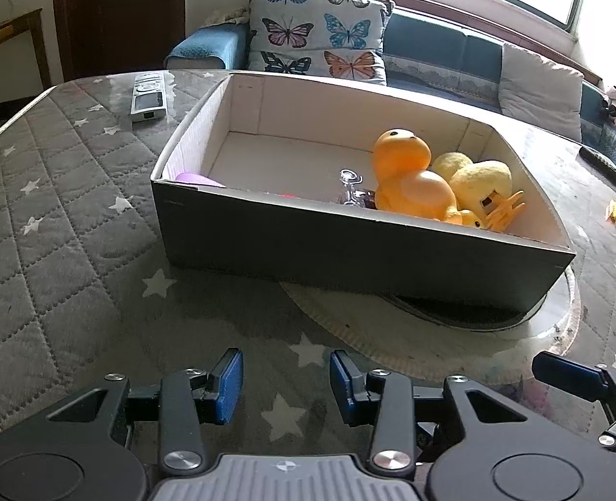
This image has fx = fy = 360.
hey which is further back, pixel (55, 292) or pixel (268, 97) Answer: pixel (268, 97)
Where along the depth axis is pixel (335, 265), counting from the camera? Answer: 21.3 cm
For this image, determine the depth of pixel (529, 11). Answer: 182.3 cm
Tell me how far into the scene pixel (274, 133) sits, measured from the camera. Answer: 35.0 cm
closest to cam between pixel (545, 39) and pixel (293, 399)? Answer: pixel (293, 399)
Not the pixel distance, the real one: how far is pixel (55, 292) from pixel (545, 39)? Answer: 311.8 cm
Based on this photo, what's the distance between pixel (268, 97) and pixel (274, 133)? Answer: 4.1 cm
